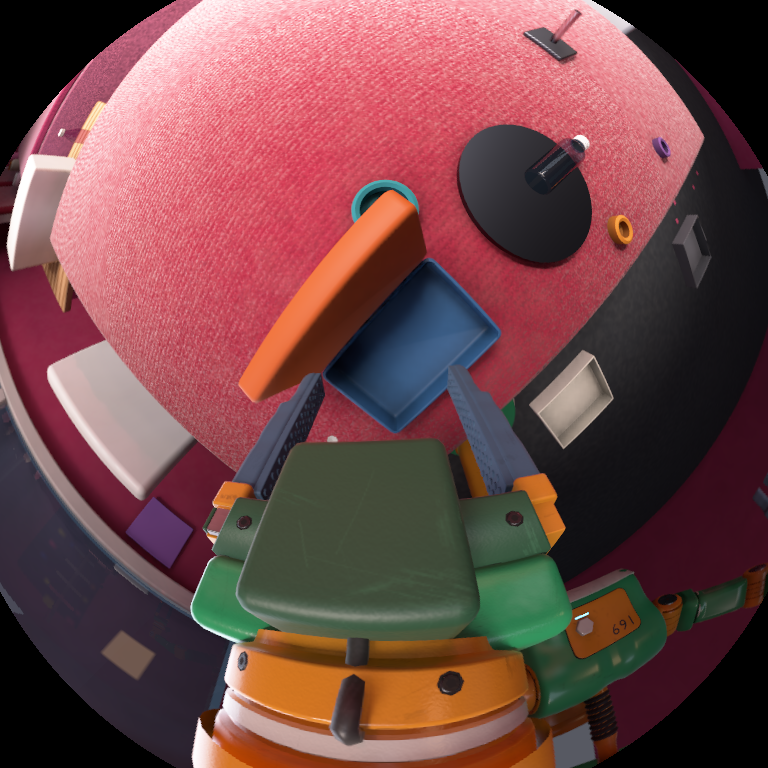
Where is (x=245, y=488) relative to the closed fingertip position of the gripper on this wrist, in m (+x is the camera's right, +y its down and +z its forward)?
(-0.047, 0.037, -0.094)

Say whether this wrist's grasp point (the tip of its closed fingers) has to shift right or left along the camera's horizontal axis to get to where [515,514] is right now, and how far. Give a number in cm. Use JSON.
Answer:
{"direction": "right", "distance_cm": 3.1}

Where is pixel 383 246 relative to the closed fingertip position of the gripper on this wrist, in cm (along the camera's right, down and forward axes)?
(-0.1, -8.1, -2.5)

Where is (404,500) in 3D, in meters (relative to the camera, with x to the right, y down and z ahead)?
(0.003, 0.017, 0.036)

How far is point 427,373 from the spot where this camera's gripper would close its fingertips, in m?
0.17

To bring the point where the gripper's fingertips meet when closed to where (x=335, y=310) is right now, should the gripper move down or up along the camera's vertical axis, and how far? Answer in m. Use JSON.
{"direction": "up", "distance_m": 0.048}

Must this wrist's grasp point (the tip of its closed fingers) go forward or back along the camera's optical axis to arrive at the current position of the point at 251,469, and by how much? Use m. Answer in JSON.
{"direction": "back", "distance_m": 0.082}

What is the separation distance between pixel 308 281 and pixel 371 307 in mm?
97

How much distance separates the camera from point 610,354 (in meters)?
1.03

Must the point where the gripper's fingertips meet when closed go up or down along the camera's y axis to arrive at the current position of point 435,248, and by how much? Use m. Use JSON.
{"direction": "up", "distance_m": 0.155}

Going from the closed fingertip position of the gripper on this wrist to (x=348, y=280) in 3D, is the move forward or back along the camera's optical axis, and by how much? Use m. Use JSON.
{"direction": "back", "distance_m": 0.020}

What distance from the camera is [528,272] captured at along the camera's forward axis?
0.907 feet

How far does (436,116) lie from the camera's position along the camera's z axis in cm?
20.0

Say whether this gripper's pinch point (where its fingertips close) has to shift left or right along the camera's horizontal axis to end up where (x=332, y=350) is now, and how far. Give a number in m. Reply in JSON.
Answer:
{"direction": "left", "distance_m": 0.051}

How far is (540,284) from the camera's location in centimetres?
28.1

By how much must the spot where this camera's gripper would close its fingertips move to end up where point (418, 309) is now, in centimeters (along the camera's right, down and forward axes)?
(4.0, -8.6, 13.1)

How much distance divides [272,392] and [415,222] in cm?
16.4

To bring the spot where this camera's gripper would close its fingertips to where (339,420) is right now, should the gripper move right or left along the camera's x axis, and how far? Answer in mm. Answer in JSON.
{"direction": "left", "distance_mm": 64}

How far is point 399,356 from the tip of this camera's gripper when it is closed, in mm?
159
